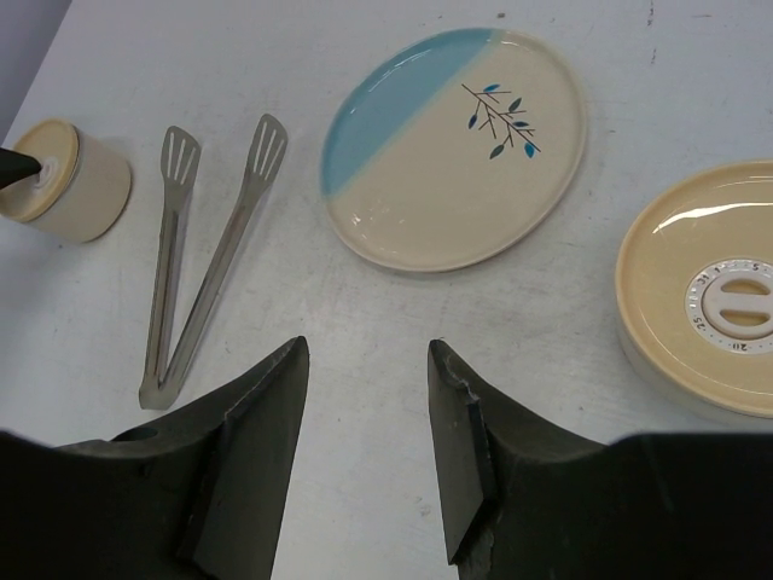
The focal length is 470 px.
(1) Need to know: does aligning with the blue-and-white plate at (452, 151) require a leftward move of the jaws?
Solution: no
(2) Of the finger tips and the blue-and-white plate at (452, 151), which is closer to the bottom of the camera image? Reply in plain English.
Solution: The finger tips are nearer the bottom of the camera image than the blue-and-white plate at (452, 151).
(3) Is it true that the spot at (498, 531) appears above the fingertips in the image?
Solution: No.
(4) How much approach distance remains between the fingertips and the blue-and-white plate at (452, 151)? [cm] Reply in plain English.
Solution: Approx. 23.1 cm.
